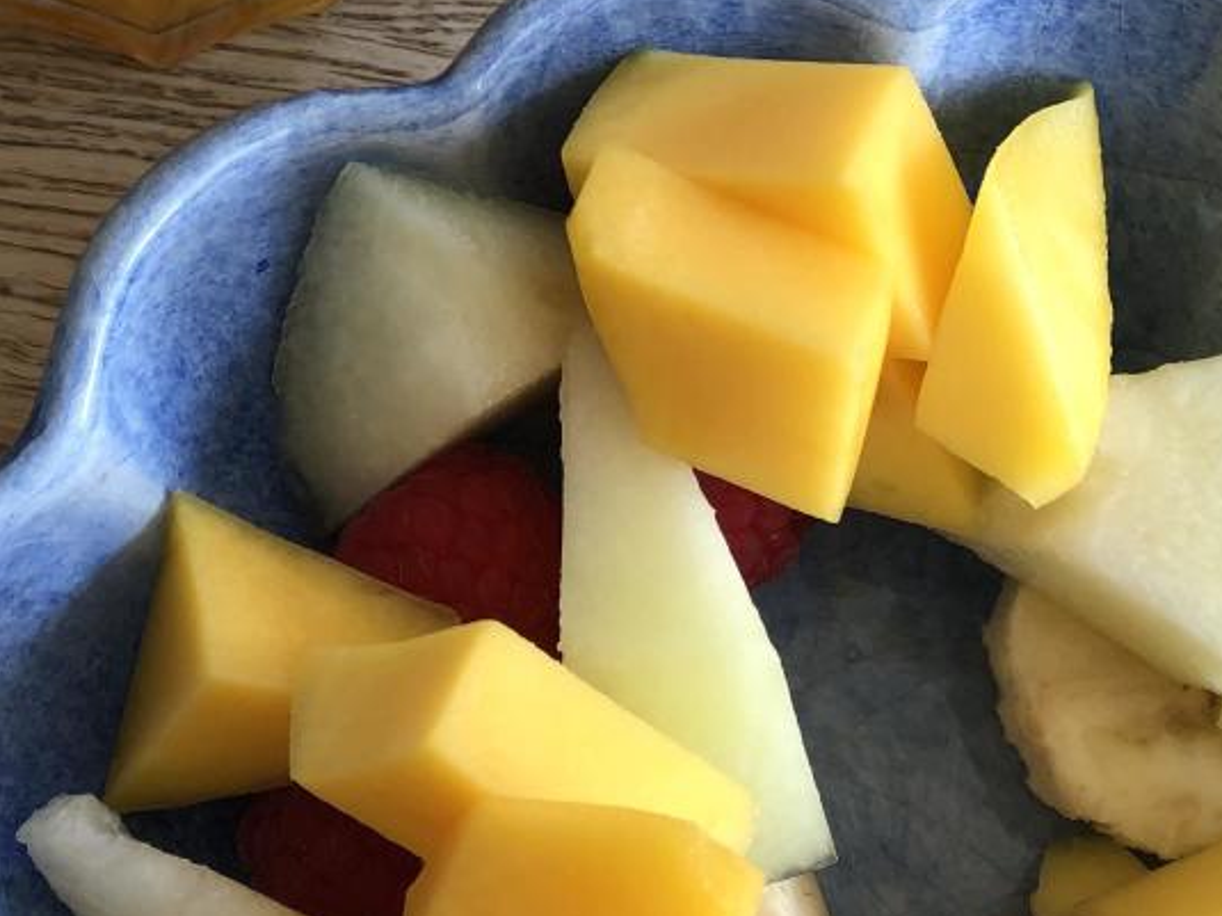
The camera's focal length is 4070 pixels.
physical length of the cut fruit piece at (674, 615)	2 in
the cut fruit piece at (674, 615) z distance from camera	13 in
measured distance the cut fruit piece at (674, 615) to the banana slice at (1131, 738)	2 in
